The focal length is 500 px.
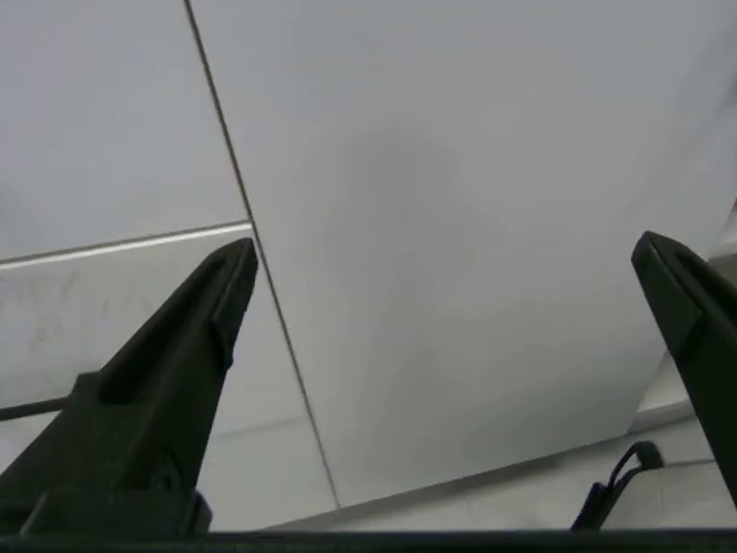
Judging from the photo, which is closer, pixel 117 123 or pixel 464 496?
pixel 117 123

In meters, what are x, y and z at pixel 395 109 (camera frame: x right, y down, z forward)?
(0.015, -0.091, 0.275)

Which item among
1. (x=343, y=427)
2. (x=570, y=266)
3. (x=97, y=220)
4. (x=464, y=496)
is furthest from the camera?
(x=464, y=496)

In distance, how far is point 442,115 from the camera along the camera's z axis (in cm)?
28.1

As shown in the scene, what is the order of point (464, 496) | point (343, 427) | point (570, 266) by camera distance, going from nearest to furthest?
point (570, 266) < point (343, 427) < point (464, 496)

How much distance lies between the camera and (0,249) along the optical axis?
29.6 centimetres

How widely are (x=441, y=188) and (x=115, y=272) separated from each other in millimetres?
203

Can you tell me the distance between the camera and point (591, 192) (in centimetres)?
33.5

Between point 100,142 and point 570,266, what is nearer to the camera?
point 100,142

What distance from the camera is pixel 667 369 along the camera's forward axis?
65.4 cm

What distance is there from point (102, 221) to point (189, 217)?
0.151 feet

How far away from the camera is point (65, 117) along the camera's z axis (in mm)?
255

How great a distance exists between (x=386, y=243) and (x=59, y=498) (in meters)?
0.275

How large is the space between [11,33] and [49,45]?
14mm

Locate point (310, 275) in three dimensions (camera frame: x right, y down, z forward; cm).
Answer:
(-3.8, 0.0, 33.8)

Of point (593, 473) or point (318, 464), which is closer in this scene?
point (318, 464)

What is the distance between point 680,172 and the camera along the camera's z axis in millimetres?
340

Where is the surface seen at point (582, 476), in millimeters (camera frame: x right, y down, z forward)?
(300, 281, 671)

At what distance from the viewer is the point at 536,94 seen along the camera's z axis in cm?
28.2

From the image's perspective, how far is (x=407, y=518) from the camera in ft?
2.151

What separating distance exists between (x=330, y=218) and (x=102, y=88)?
133mm

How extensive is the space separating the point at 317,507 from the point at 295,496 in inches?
1.46

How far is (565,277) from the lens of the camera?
0.384m
